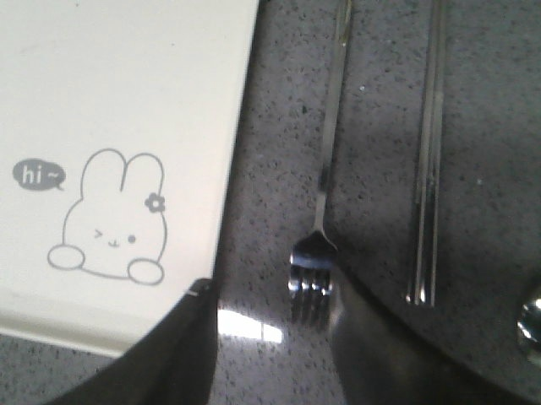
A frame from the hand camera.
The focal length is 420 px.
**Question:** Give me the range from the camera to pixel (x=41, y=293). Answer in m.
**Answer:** 0.238 m or so.

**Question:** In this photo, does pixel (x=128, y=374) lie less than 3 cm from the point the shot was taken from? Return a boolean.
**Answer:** False

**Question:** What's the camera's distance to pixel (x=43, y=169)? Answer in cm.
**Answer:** 24.6 cm from the camera.

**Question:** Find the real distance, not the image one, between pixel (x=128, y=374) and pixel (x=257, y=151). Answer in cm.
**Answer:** 17.8 cm

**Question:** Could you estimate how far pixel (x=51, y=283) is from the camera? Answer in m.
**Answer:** Around 0.238 m.

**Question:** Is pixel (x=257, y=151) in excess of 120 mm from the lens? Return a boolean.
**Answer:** True

